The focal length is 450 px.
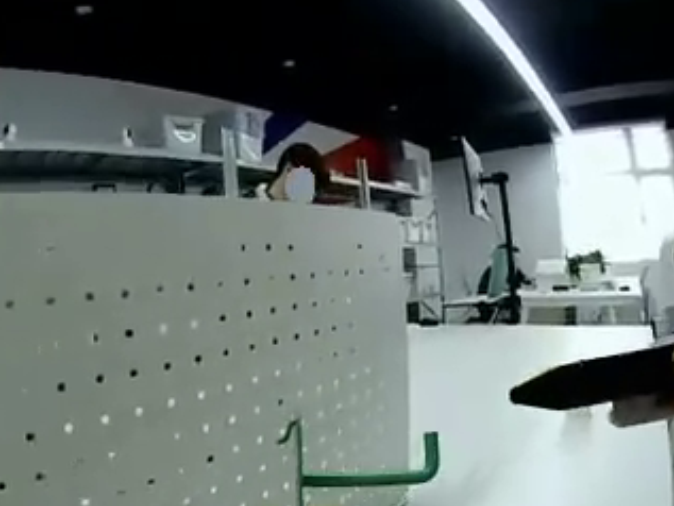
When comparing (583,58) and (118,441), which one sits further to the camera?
(583,58)

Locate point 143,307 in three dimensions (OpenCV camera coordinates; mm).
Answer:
(-124, 33, 270)

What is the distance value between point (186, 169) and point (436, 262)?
301.6 cm

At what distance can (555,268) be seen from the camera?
12.227 feet

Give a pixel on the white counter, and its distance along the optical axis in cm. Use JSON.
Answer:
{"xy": [534, 487], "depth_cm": 51.4}

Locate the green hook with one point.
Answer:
[377,479]

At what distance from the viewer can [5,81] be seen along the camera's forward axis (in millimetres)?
2107

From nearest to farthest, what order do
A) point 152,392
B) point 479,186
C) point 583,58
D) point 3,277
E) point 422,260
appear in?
1. point 3,277
2. point 152,392
3. point 479,186
4. point 583,58
5. point 422,260

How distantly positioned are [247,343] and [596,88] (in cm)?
541.2

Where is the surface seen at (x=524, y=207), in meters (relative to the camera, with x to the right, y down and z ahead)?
(2.362, -0.617, 5.323)

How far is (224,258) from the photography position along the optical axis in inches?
12.85

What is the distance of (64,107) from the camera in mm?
2449

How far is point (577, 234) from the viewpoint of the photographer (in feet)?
16.246

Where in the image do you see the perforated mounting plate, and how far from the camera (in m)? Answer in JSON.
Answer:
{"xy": [24, 424], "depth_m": 0.195}

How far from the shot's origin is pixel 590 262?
3.649 meters

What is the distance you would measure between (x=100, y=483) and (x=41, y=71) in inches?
120.79

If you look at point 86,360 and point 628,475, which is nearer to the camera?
point 86,360

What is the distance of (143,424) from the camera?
25.9cm

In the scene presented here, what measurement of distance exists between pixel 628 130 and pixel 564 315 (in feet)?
9.380

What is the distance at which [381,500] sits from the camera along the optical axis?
0.476 metres
